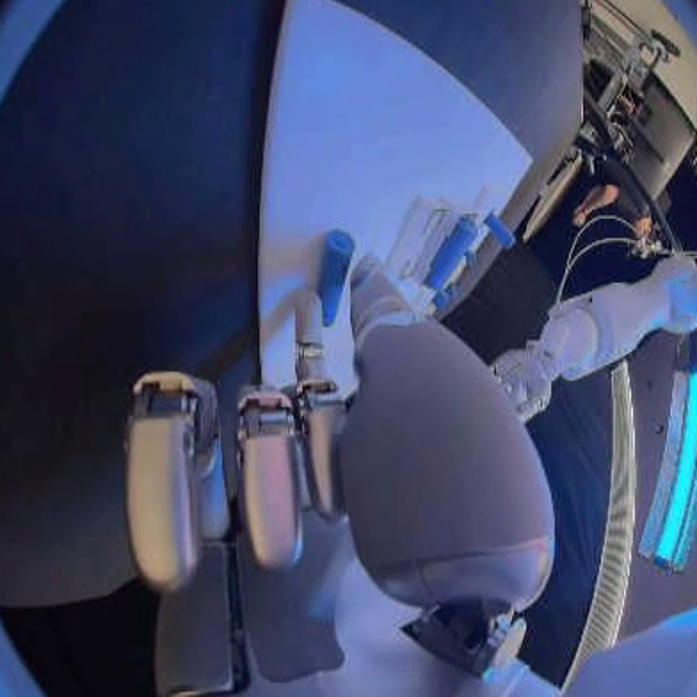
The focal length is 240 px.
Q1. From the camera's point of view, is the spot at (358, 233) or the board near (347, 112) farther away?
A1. the spot at (358, 233)

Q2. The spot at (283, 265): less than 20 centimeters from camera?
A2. yes

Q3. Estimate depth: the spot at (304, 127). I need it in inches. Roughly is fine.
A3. approximately 3 inches

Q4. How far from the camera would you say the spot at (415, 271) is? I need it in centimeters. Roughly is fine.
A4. approximately 20 centimeters

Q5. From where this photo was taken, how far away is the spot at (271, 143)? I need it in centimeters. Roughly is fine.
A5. approximately 7 centimeters

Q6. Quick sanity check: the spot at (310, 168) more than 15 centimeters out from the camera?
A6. no

